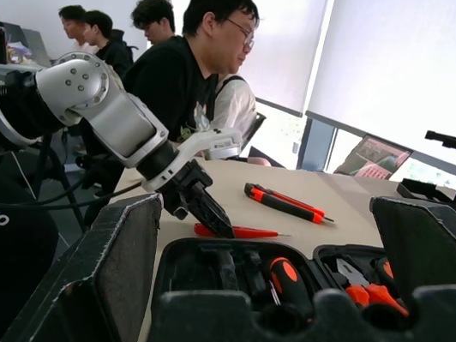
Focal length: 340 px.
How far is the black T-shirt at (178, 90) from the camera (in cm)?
97.0
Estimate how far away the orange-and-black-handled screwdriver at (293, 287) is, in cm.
31.6
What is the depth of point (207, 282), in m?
0.311
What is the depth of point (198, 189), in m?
0.365
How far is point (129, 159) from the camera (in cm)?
33.9
